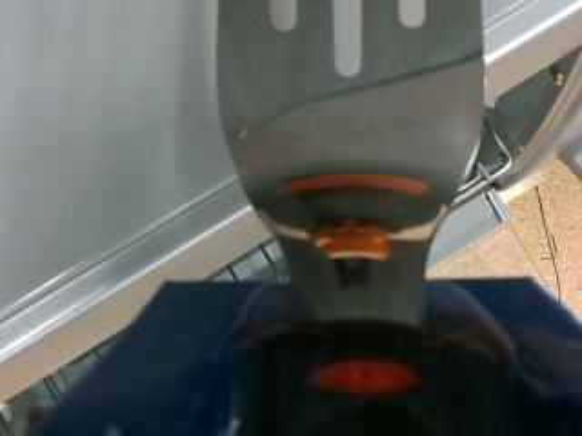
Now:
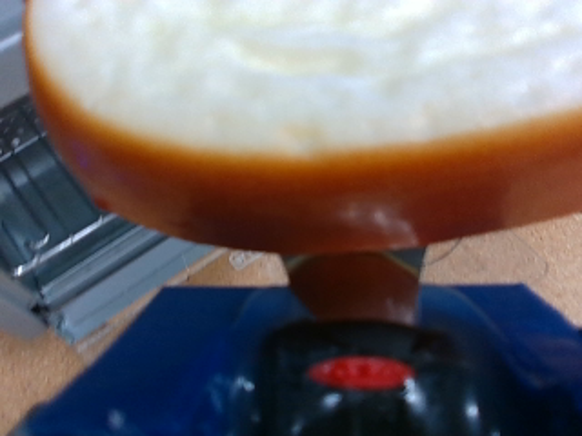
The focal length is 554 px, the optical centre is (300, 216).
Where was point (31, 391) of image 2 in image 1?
out of view
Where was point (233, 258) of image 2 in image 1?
hidden
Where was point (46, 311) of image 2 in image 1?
out of view
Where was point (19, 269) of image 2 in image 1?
out of view
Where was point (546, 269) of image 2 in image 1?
out of view
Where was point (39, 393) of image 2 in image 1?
out of view
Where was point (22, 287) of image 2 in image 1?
out of view
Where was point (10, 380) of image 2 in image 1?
out of view
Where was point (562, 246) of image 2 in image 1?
out of view
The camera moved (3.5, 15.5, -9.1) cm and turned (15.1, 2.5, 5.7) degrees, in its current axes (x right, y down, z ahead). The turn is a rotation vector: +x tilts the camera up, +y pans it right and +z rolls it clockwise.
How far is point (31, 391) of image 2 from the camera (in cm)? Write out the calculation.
Same point in image 1: out of view, so can't triangulate
Depth ≈ 39.9 cm
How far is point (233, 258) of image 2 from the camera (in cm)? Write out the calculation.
Same point in image 1: hidden, so can't triangulate
Depth ≈ 44.2 cm
